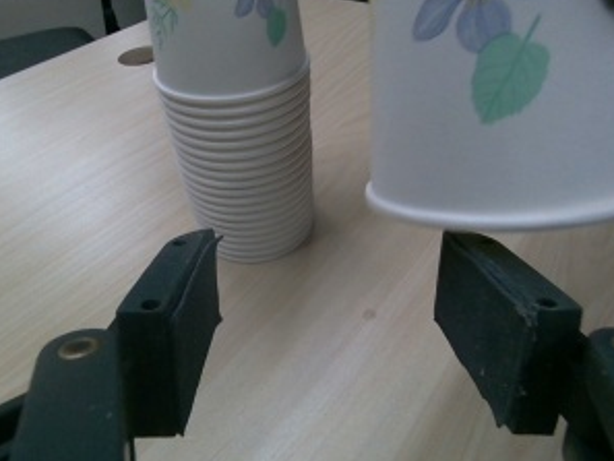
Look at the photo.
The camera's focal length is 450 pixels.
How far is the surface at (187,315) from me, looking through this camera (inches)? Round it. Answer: 3
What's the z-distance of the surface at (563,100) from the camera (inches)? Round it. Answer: 4
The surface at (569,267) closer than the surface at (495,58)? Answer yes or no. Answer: No
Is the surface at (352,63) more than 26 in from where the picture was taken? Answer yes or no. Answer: No
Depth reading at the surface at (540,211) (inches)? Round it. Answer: 4
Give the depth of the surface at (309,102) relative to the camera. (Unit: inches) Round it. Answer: 8
